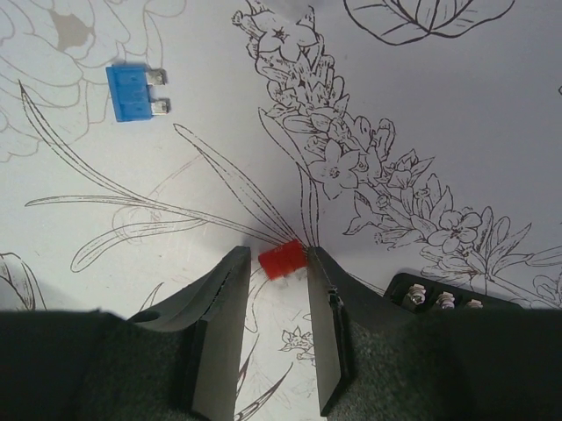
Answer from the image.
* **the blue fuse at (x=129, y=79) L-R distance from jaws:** left by 4.9 cm
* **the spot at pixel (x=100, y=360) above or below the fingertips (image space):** below
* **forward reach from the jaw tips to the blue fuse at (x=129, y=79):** 3.3 cm
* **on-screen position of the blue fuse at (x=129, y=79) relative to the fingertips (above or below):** above
